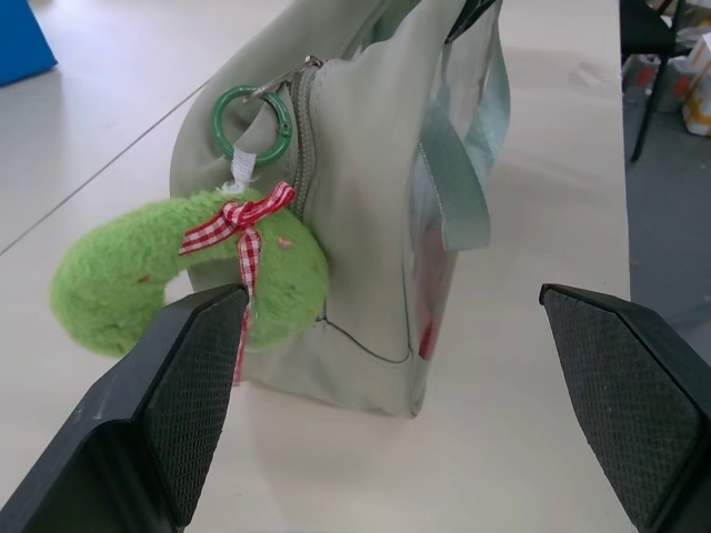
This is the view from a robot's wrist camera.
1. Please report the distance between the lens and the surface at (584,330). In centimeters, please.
8.5cm
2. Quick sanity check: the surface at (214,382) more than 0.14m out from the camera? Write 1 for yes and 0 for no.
0
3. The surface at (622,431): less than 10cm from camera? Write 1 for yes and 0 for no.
1
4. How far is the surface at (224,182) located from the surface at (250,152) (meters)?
0.011m
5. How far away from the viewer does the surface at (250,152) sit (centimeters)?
11.9cm
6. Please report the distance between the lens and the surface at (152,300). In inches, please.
4.6in
